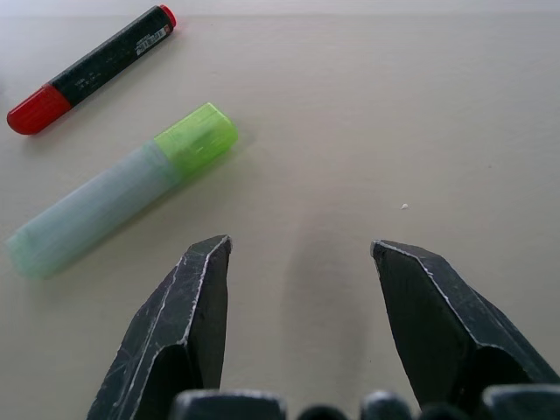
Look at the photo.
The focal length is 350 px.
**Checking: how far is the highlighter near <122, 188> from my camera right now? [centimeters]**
16.4 centimeters.

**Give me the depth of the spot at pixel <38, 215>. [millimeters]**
166 millimeters.

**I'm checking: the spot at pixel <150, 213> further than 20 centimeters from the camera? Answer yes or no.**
No.

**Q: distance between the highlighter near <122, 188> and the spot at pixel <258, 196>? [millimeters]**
67 millimeters.

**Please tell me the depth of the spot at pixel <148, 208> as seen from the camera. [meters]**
0.163 meters.

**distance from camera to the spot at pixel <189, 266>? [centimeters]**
7.4 centimeters.

